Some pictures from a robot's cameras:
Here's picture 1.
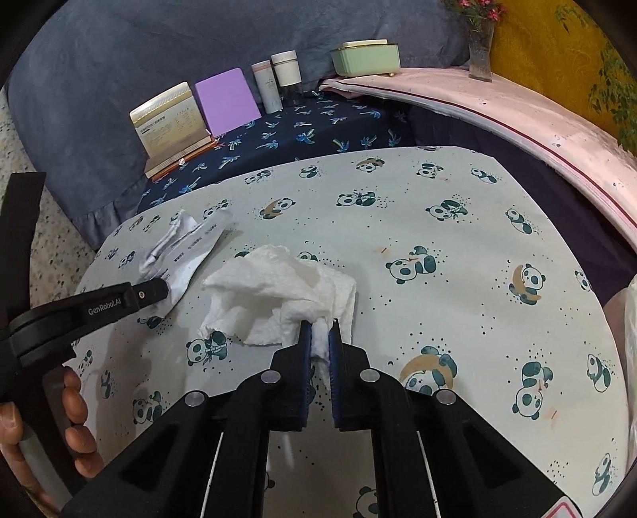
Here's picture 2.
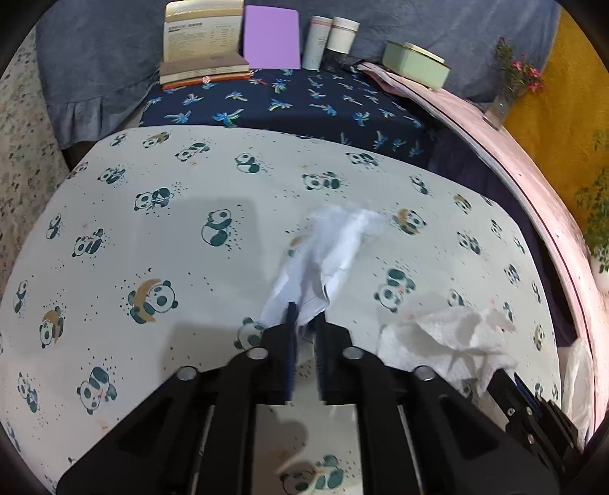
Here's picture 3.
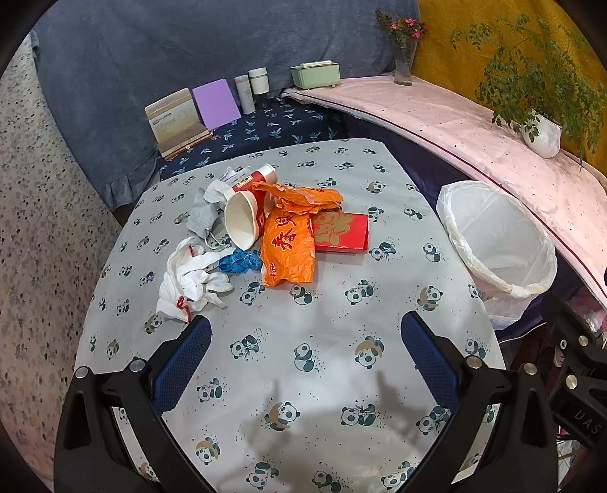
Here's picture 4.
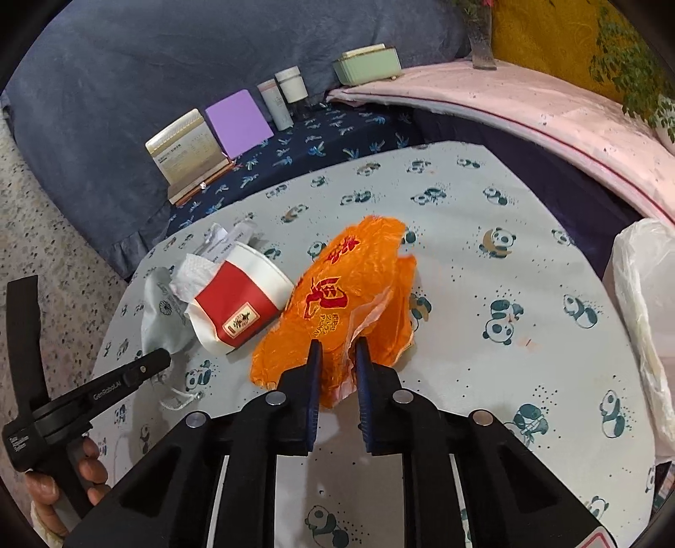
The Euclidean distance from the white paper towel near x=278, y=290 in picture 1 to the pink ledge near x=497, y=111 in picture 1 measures sixteen inches.
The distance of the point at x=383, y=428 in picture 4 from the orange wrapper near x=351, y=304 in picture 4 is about three inches.
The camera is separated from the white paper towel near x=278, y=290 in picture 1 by five inches.
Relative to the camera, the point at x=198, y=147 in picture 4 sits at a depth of twenty-six inches.
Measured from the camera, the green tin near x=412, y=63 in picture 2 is nineteen inches away.
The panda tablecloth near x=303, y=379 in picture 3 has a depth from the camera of nine inches.
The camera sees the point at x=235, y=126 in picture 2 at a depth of twelve inches.
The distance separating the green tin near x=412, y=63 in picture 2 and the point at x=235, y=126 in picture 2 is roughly twenty-three inches.
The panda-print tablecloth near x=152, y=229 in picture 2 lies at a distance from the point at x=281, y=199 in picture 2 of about four inches.
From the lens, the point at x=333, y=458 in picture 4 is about five inches away.
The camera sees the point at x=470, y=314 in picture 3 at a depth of nine inches.
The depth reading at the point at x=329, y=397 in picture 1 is five inches.
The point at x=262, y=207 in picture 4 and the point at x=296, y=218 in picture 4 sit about three inches from each other.
